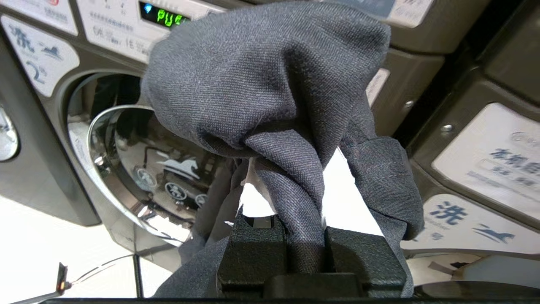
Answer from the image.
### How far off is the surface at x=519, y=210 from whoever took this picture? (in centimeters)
32.3

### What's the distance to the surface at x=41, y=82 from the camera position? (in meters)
0.496

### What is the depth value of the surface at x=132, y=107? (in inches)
18.8

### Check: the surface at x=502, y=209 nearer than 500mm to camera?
Yes

